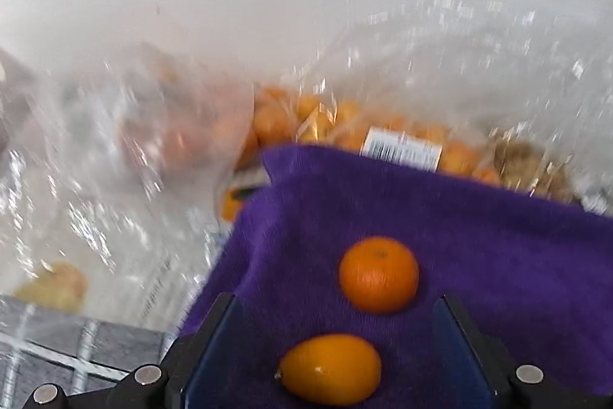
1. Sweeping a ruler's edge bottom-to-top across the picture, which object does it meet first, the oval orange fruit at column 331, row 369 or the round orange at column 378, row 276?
the oval orange fruit
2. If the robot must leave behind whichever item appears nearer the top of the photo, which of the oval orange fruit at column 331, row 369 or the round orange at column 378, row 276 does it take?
the oval orange fruit
